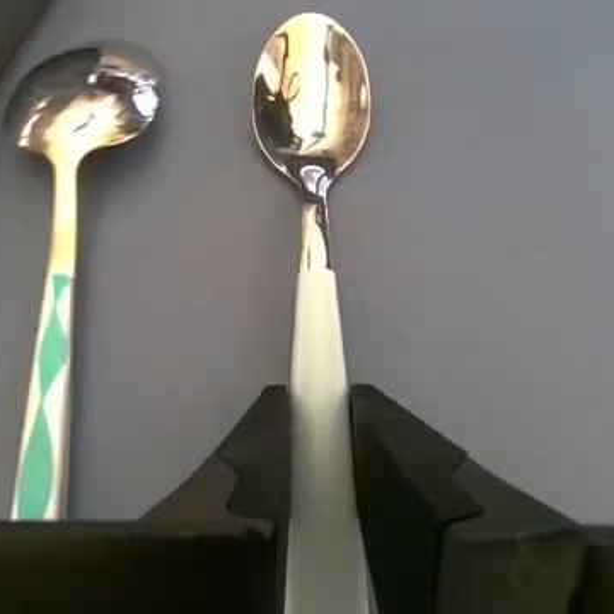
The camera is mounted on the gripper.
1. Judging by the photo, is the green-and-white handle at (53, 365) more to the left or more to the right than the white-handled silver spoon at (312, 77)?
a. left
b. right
a.
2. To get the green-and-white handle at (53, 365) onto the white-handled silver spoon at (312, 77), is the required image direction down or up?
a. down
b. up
b.
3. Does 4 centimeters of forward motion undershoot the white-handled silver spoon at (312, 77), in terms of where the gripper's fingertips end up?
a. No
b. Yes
a.
